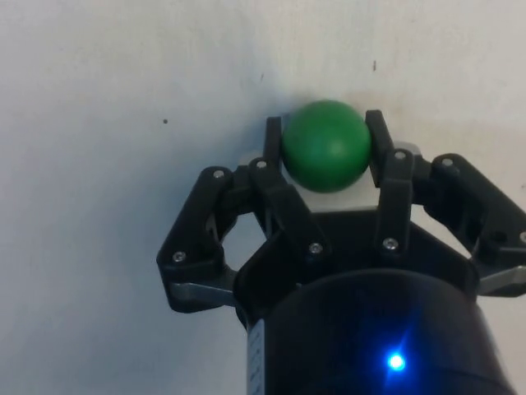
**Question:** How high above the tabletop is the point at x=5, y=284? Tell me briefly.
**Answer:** It's 0.0 in up.

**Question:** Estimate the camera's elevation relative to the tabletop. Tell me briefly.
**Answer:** It's 9.5 in up.

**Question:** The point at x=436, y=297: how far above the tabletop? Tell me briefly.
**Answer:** Its height is 6.3 in.

